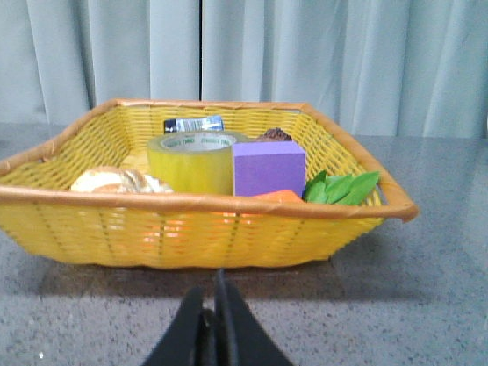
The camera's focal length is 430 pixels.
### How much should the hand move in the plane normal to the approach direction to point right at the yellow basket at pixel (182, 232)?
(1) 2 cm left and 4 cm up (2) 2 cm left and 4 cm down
(2) 2 cm left and 4 cm down

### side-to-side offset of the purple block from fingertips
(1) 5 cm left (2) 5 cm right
(2) 5 cm right

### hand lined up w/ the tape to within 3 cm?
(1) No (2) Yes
(1) No

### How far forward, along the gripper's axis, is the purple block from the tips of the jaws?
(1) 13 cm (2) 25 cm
(2) 25 cm

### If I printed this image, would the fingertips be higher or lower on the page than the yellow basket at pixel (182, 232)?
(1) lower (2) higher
(1) lower

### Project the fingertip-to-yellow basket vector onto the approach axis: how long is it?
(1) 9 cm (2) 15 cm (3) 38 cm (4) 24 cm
(2) 15 cm

